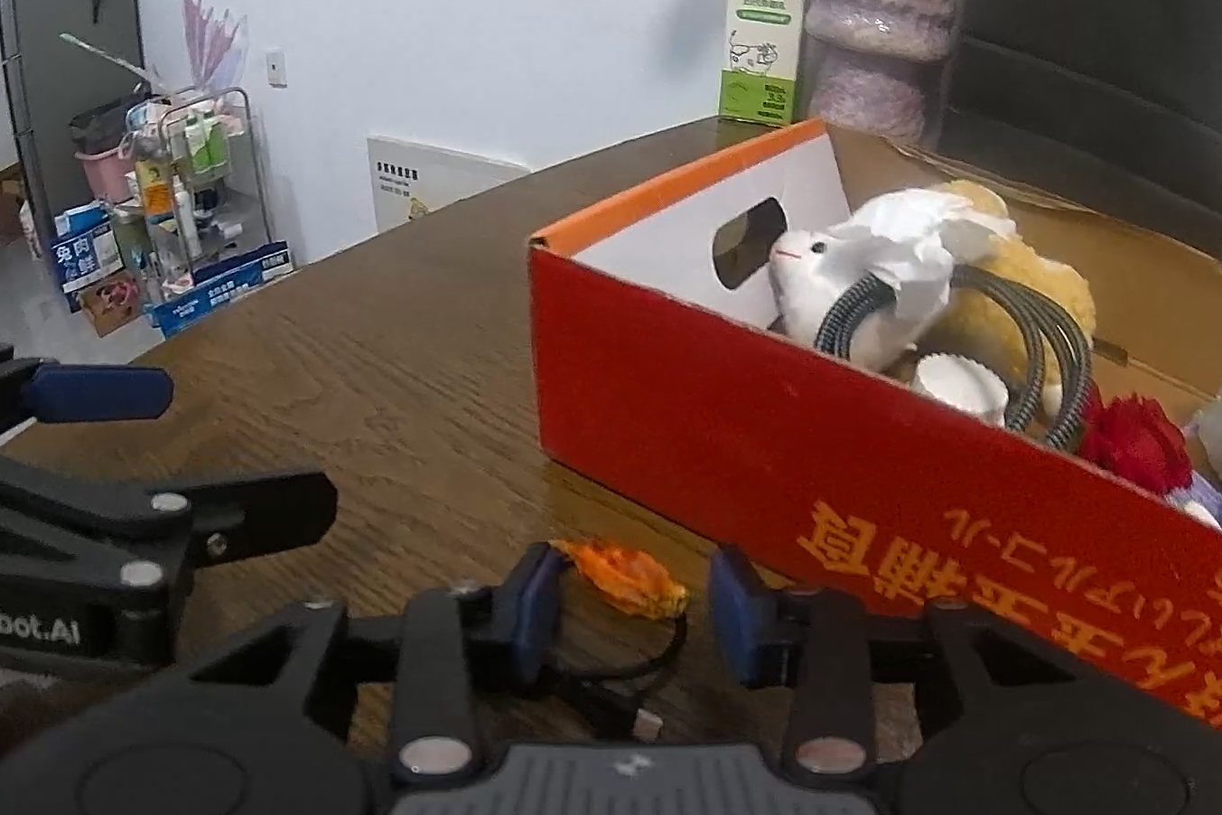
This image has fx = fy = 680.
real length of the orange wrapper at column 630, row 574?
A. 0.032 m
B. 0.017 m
A
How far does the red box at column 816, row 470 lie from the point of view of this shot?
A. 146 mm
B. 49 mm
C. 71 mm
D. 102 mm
A
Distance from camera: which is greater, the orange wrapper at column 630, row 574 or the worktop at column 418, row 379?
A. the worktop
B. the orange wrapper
A
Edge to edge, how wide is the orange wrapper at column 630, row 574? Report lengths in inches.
0.6 in
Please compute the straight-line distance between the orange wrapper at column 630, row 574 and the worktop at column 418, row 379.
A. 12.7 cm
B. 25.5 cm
A
